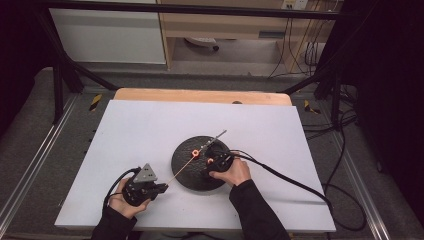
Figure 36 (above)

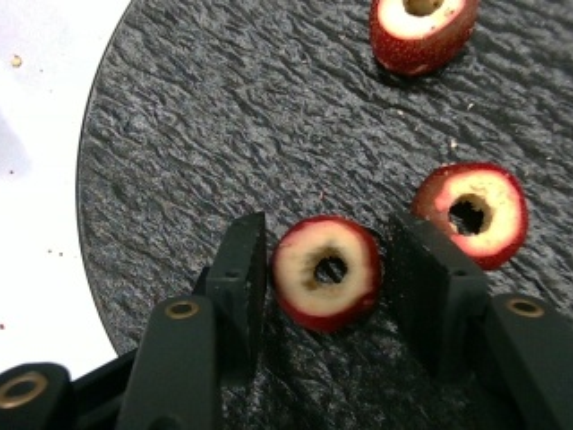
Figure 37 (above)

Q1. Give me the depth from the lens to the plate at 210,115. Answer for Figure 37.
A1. 13.2 cm.

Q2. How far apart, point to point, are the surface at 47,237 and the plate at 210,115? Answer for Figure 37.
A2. 8.4 cm.

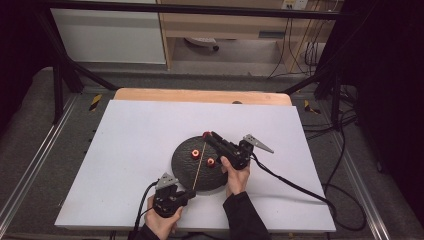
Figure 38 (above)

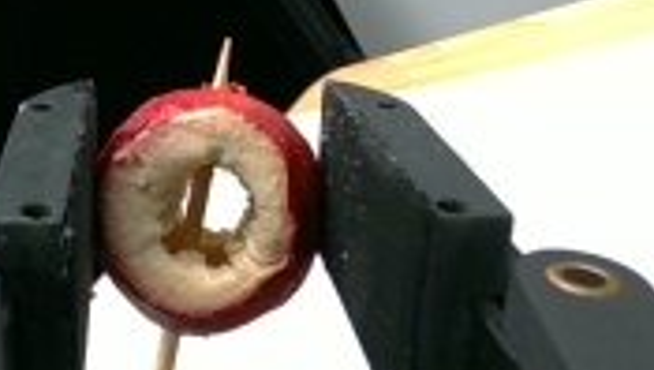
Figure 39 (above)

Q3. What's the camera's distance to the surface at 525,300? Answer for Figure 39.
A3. 7.3 cm.

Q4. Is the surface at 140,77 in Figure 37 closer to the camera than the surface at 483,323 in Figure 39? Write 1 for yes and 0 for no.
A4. 0

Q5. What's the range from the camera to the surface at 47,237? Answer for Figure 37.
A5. 15.4 cm.

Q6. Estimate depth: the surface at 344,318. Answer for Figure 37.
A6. 9.8 cm.

